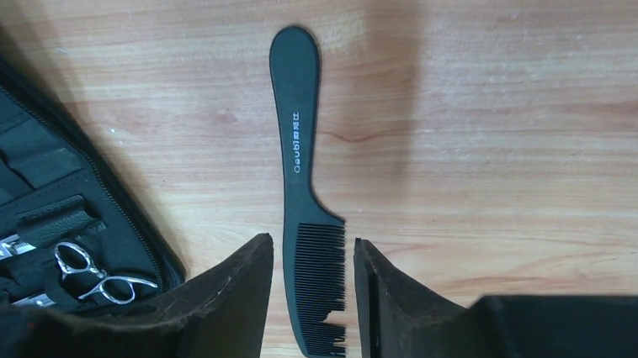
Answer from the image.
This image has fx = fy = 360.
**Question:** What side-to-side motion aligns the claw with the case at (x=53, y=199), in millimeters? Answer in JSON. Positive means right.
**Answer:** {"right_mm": -149}

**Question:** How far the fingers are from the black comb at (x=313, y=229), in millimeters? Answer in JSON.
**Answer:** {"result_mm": 46}

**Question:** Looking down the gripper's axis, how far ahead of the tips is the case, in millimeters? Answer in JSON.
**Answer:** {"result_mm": 48}

